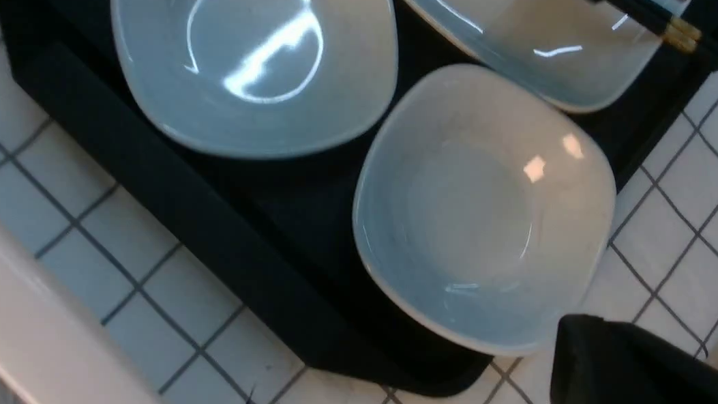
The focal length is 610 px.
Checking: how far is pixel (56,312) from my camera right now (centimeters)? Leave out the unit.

14.4

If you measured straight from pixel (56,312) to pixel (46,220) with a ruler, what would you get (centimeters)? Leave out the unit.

14.4

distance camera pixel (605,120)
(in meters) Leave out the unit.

0.349

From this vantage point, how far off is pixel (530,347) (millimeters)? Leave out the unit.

287

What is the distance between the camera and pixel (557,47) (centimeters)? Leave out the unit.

34.2

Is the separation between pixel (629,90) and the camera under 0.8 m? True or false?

true

